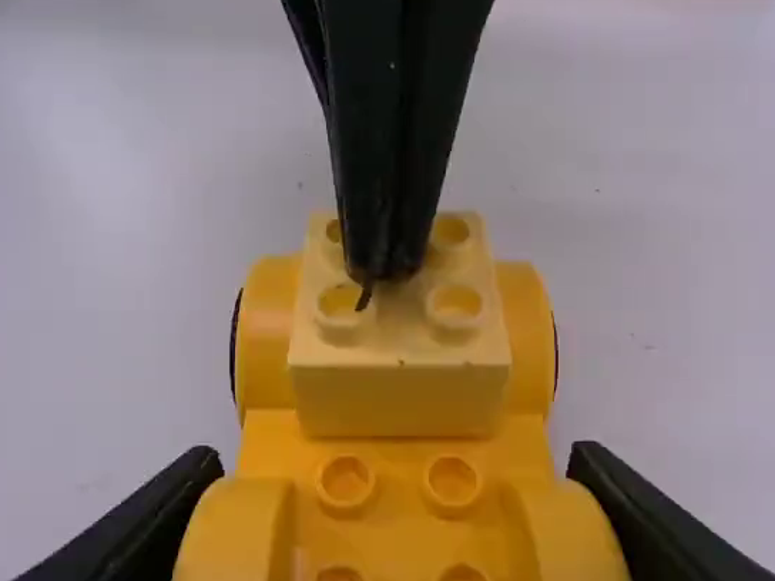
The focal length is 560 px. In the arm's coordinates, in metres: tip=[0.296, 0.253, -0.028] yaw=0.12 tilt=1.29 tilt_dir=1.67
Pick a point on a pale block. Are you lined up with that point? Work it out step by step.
Pale block: at (398, 398)
Going straight down, the gripper lands at: (400, 476)
Offset right in the image ≈ -0.002 m
Offset up in the image ≈ 0.003 m
Image right, in the arm's axes = (cos(yaw), sin(yaw)) = (cos(0.12), sin(0.12)) = (0.993, 0.120)
Image up, in the arm's axes = (-sin(yaw), cos(yaw)) = (-0.120, 0.993)
Move = offset right × image right + offset up × image up = -0.002 × (0.993, 0.120) + 0.003 × (-0.120, 0.993) = (-0.002, 0.003) m
Target = tip + move = (0.296, 0.253) + (-0.002, 0.003) = (0.294, 0.256) m
Length of the move = √((-0.002)² + 0.003²) = 0.004 m
Lined up (within 0.02 m)? 0.004 < 0.02, so yes
